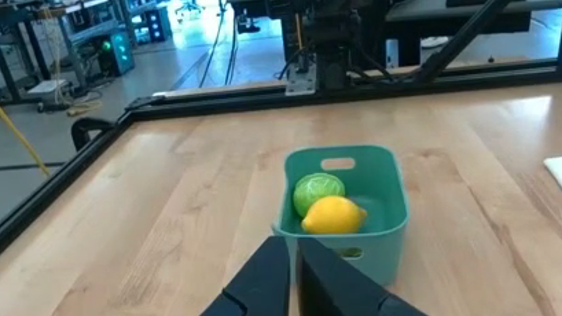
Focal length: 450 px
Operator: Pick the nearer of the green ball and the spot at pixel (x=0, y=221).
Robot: the green ball
